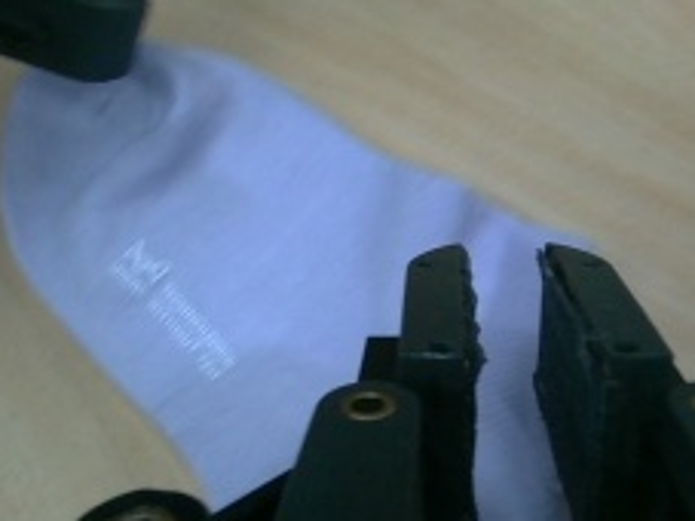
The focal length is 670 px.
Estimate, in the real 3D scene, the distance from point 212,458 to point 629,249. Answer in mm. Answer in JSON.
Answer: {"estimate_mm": 102}
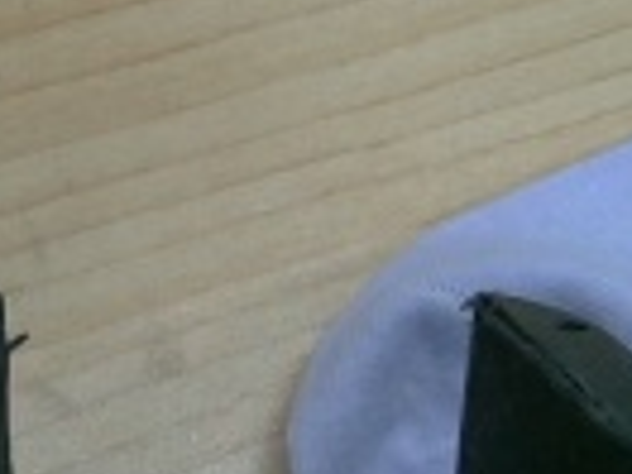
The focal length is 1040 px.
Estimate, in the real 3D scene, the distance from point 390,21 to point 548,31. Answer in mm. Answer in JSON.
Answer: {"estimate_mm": 26}
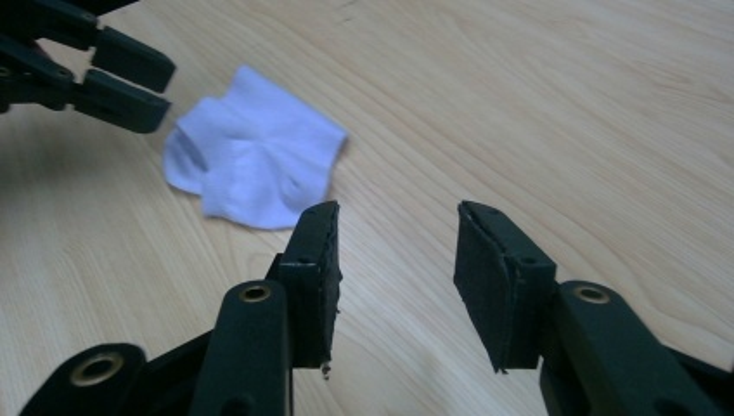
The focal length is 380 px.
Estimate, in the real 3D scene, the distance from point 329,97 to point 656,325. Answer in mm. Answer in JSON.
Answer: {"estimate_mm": 217}
